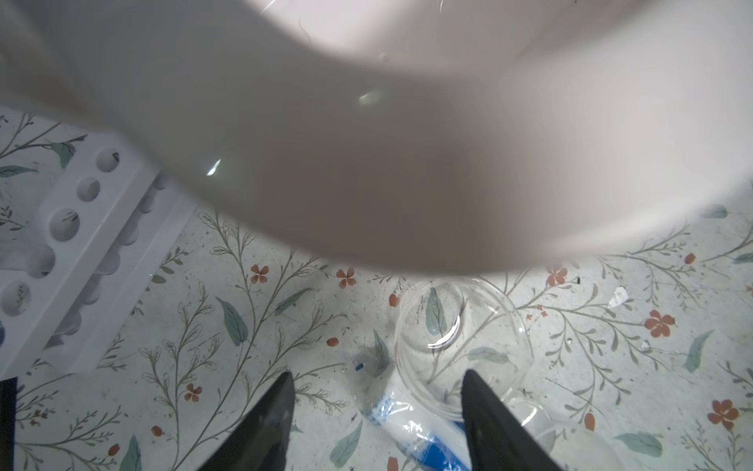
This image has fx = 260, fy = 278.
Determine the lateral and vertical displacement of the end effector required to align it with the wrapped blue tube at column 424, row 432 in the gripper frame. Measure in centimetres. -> 2.8 cm to the right / 7.2 cm down
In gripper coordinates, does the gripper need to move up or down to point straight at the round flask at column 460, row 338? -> down
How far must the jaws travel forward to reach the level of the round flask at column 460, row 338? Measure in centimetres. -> about 7.0 cm
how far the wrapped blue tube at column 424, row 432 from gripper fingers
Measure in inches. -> about 3.2 in
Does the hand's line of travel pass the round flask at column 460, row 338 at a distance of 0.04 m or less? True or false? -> false
